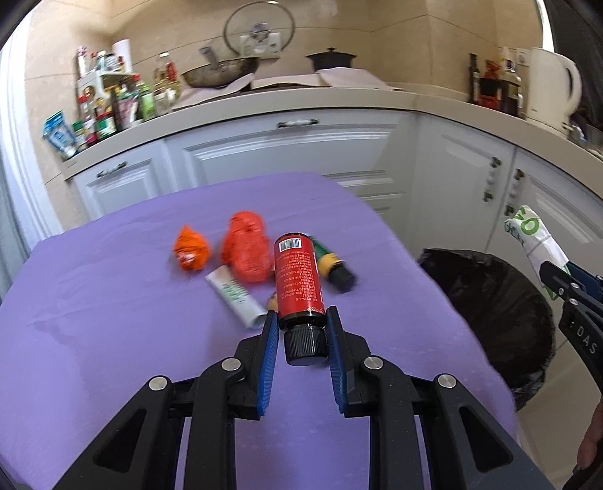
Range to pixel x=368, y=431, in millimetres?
116 millimetres
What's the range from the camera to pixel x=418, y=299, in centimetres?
19.6 centimetres
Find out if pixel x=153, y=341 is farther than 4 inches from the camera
Yes
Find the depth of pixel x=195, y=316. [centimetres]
20.3 centimetres
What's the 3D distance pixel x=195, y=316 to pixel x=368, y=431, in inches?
6.8 inches
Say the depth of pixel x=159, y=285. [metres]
0.239 metres
